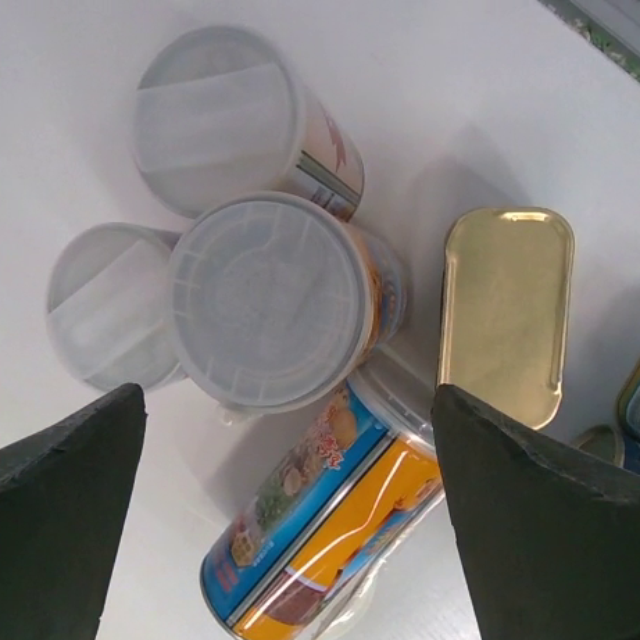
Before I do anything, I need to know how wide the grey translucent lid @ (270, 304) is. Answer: 0.062 m
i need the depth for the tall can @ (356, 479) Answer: 0.239 m
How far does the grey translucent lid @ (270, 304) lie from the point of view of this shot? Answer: 0.162 m
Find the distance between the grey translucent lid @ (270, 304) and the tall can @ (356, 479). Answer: 0.112 m
